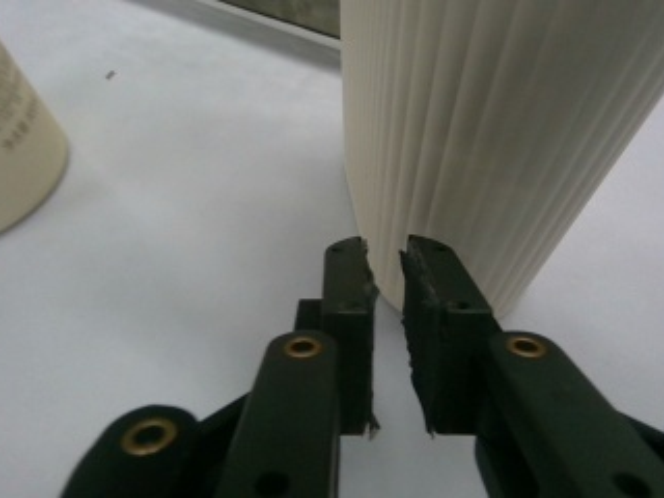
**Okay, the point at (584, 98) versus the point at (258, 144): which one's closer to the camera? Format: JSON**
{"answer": "point at (584, 98)"}

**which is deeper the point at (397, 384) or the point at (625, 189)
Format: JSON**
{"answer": "point at (625, 189)"}

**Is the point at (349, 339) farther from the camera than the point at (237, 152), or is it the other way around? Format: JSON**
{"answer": "point at (237, 152)"}

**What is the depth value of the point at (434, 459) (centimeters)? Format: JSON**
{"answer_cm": 12.5}

